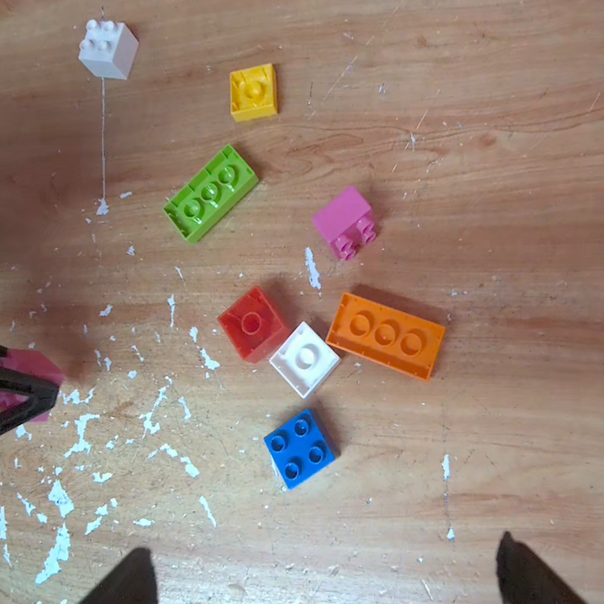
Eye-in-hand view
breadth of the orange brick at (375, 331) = 3.1 centimetres
